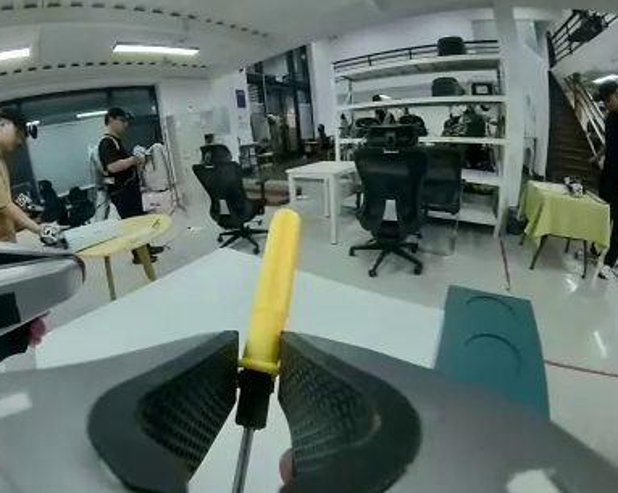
- Let me know the depth of pixel (426,260). Use meters. Answer in JSON.
- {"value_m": 2.23}
- Give a pixel on a screwdriver, and its distance along the optical axis in meters. Answer in JSON.
- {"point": [270, 284], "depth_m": 0.12}
